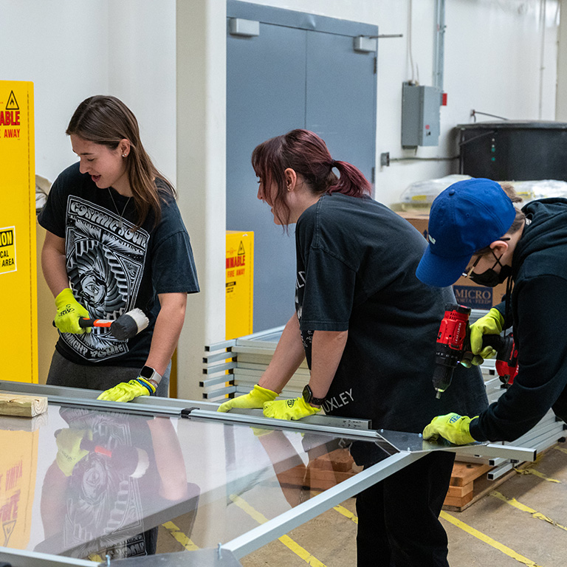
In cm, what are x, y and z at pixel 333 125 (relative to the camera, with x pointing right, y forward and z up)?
(40, 624, 126)

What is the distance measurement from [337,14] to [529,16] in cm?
428

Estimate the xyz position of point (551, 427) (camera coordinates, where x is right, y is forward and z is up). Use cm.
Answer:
(153, 445, -83)

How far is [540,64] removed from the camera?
10000 mm

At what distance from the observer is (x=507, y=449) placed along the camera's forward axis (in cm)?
185

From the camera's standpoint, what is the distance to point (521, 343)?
1.66m

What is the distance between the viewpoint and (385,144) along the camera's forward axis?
7012 mm

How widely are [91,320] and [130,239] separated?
11.2 inches

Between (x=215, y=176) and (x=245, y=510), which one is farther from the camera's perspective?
(x=215, y=176)

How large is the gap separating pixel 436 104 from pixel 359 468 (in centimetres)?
600

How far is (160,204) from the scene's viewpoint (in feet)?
7.97

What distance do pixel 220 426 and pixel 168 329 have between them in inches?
17.1

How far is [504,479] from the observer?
4.36m

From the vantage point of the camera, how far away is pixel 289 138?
2117 millimetres

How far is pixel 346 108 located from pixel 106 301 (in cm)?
428

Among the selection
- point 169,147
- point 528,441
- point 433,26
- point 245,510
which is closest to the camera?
point 245,510

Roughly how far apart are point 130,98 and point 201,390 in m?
1.87

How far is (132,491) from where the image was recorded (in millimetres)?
1638

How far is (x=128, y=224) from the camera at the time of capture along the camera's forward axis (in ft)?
7.95

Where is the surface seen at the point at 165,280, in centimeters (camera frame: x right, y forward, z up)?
(-37, 242, 1)

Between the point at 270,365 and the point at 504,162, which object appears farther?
the point at 504,162

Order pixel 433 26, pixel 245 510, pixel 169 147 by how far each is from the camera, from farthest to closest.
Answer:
1. pixel 433 26
2. pixel 169 147
3. pixel 245 510
